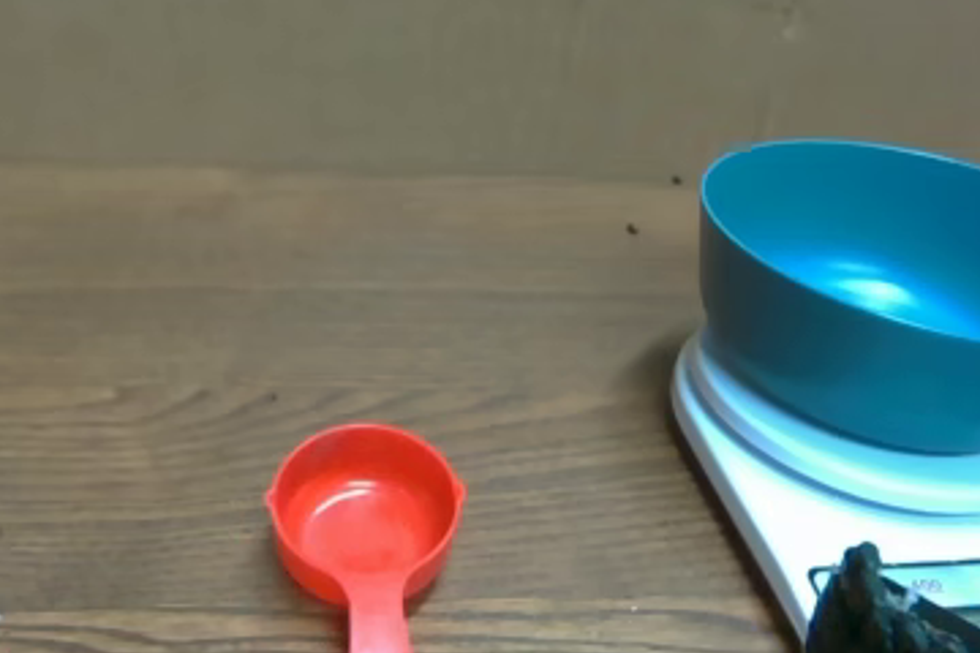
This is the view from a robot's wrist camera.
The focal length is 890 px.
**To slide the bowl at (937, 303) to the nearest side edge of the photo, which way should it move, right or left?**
Right

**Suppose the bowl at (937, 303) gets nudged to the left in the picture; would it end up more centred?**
Yes

